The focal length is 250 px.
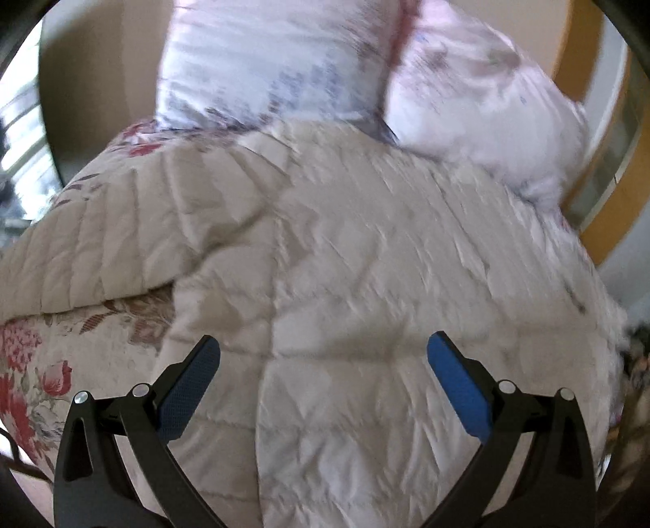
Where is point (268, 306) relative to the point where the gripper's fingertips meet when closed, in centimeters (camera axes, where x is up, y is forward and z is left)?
(0.6, 3.3, 3.7)

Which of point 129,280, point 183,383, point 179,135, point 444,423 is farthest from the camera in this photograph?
point 179,135

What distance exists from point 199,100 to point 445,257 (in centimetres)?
41.7

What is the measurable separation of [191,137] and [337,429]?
434mm

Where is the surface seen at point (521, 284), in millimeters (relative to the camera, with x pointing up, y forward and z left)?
(-24, 218, -227)

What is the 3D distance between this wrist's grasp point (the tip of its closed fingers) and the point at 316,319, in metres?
0.03

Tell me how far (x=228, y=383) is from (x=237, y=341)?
29mm

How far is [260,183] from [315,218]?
71 mm

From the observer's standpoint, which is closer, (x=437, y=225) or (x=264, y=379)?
(x=264, y=379)

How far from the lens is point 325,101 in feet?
1.05

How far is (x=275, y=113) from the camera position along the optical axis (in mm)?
327

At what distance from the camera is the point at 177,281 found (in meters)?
0.16

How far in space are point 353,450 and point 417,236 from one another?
7.65 inches

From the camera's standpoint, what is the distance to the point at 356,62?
0.28m

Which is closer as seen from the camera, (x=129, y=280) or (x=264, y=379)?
(x=264, y=379)

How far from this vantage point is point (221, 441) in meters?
0.10

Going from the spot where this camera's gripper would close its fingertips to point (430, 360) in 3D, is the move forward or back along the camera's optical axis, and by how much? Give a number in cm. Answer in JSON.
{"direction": "back", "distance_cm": 3.0}

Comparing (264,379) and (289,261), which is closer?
(264,379)

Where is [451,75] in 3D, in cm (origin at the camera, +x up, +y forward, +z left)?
(31.0, 28.1, -21.1)

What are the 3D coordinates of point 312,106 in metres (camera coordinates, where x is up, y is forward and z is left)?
(0.238, 0.324, 0.017)

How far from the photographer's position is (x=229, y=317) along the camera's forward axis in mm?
150

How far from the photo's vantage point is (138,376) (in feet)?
0.41

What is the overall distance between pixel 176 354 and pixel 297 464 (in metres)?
0.09

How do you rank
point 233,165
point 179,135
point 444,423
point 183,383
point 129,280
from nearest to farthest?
point 183,383 → point 444,423 → point 129,280 → point 233,165 → point 179,135

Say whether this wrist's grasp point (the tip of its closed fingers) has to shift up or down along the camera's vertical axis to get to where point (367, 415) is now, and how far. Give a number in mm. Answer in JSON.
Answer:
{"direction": "down", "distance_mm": 50}

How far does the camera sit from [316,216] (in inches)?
8.91

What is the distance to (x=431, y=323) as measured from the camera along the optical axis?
166mm
